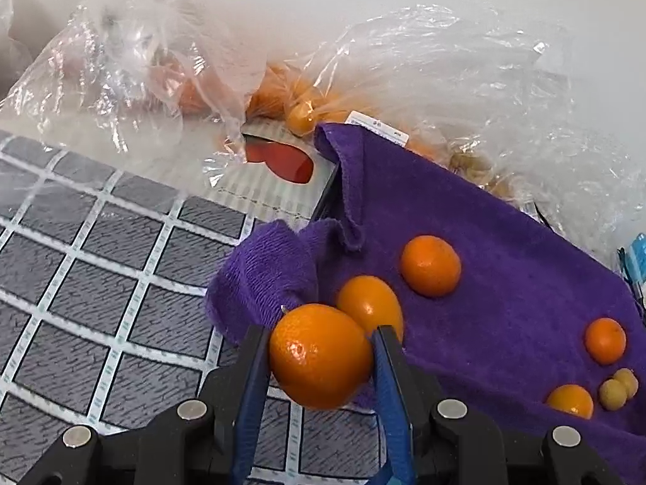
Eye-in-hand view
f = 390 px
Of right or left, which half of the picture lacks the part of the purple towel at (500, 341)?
left
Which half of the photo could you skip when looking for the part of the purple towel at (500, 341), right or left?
left
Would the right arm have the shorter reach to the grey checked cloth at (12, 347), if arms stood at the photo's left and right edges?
no
